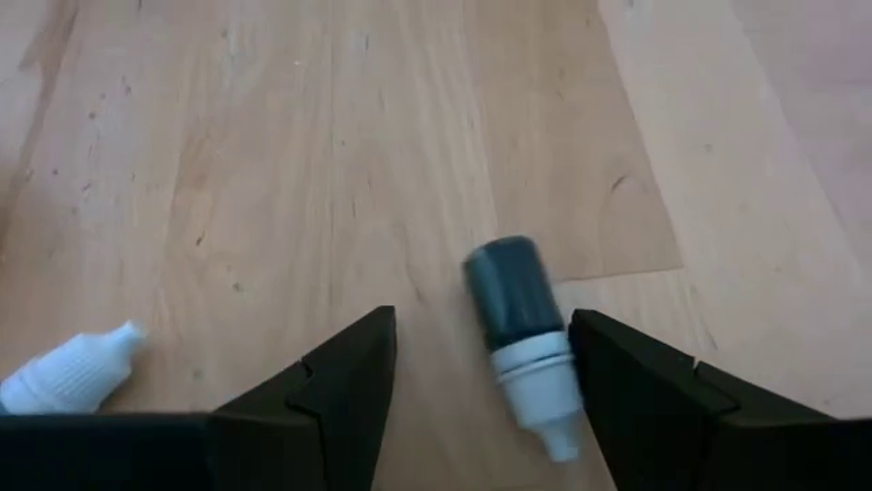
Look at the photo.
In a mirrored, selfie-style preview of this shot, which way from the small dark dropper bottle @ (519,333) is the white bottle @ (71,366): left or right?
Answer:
Right
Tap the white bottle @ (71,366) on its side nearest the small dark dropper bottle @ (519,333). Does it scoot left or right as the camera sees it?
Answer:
Left
